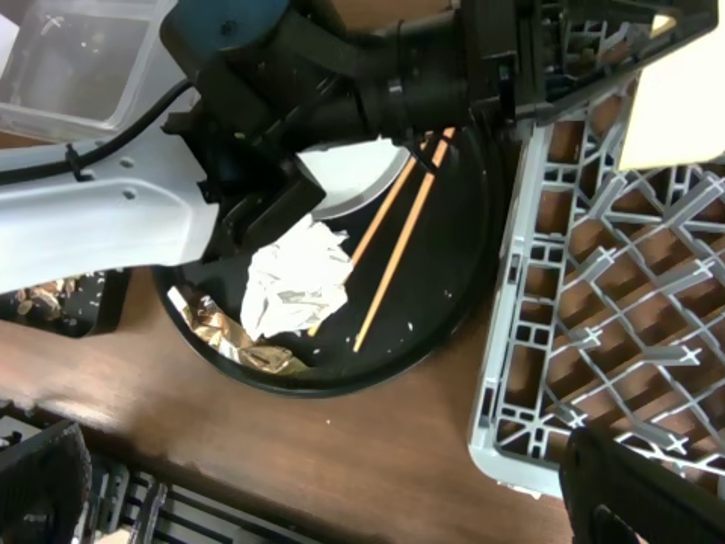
Q1. What is the depth value of point [272, 118]?
(a) 10.1 cm
(b) 36.7 cm
(c) 15.5 cm
(d) 23.9 cm
A1. d

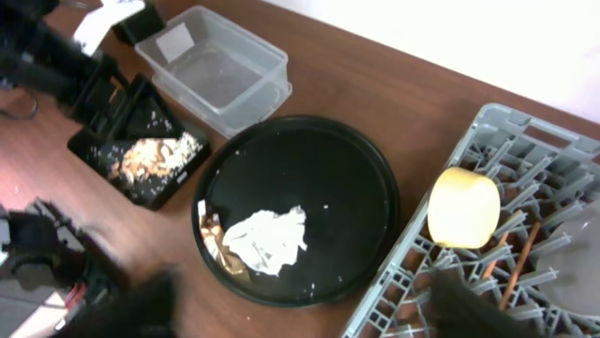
Q2. What is the depth value of point [37, 260]?
(a) 69.5 cm
(b) 22.9 cm
(c) 39.9 cm
(d) 121.2 cm
A2. c

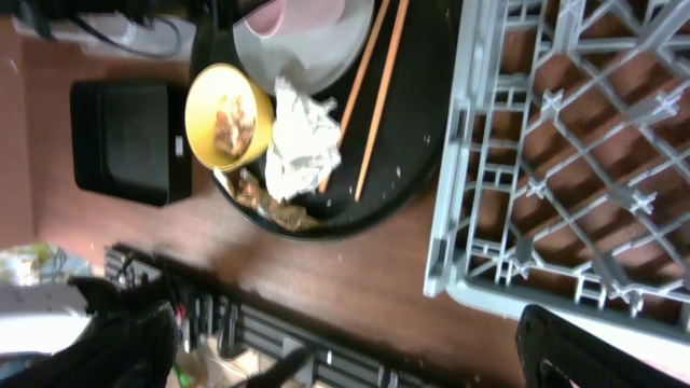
Q3. What is the depth value of point [332, 86]?
(a) 38.6 cm
(b) 168.6 cm
(c) 80.6 cm
A3. a

